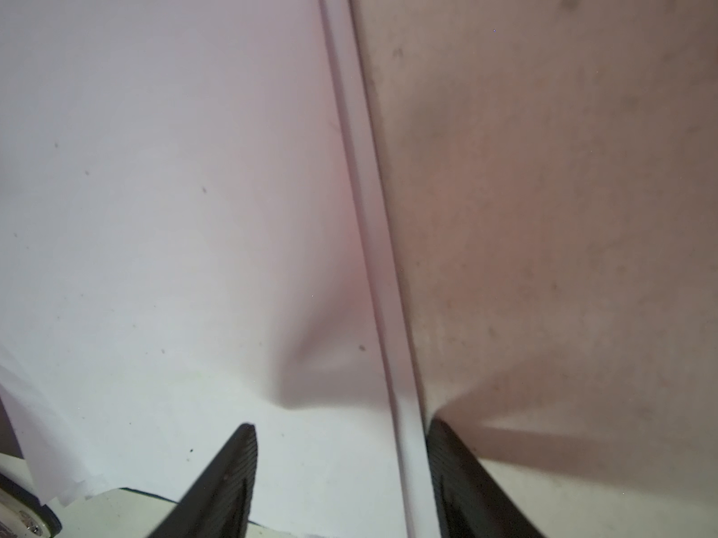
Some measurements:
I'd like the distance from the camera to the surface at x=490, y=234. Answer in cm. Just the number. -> 7.3
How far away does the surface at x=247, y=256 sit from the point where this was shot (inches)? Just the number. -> 3.6
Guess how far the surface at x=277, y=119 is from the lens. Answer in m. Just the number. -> 0.074
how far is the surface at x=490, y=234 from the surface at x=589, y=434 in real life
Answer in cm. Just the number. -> 5.8
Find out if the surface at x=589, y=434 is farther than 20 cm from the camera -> No.
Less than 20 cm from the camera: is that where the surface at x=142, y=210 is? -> Yes.
